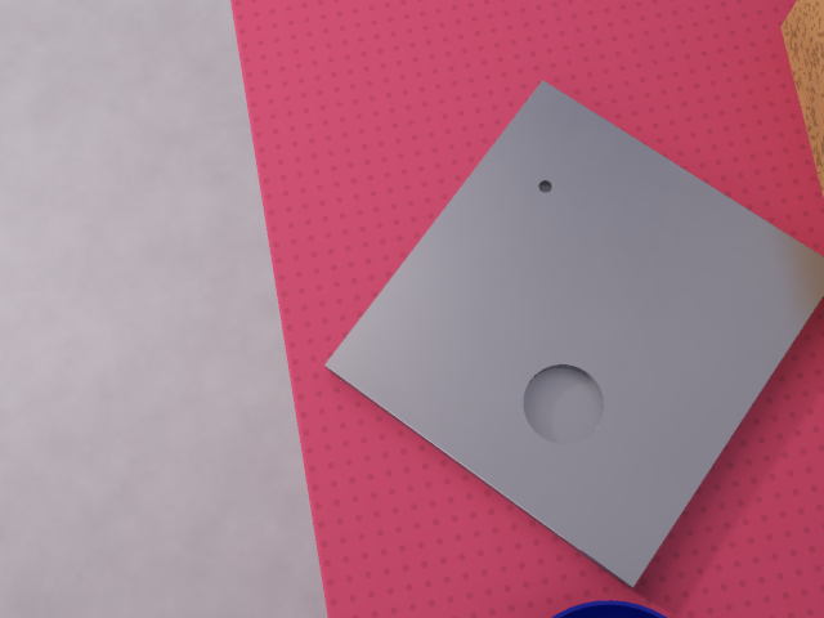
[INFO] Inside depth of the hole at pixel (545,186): 0.6 cm
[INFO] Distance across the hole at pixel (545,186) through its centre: 0.8 cm
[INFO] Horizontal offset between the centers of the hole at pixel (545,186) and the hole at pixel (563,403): 12.7 cm
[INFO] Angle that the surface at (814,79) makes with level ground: 90°
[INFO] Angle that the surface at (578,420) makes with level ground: 0°
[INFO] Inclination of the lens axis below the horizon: 75°
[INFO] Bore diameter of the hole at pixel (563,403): 4.4 cm
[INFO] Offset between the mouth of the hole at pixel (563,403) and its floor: 0.9 cm
